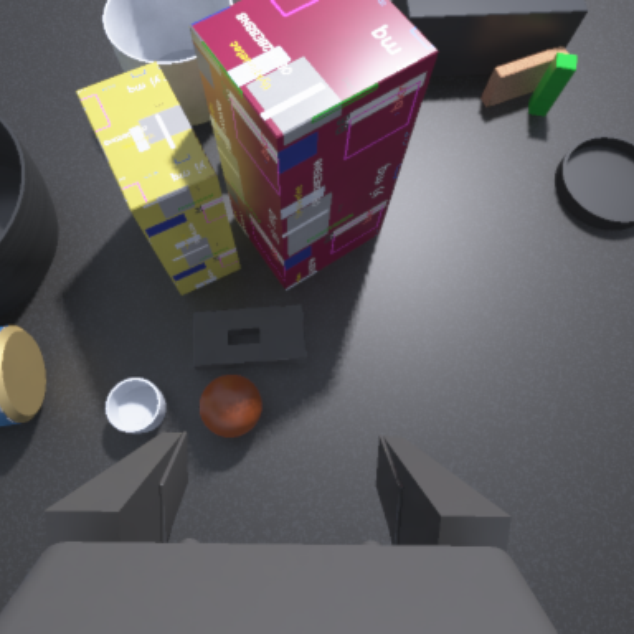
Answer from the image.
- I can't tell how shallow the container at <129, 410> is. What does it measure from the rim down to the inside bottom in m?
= 0.02
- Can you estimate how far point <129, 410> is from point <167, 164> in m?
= 0.18
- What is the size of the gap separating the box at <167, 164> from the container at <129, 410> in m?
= 0.07
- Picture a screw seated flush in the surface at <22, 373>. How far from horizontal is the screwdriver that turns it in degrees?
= 0
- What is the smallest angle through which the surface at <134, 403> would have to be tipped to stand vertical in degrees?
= 90
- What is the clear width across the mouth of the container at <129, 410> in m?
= 0.03
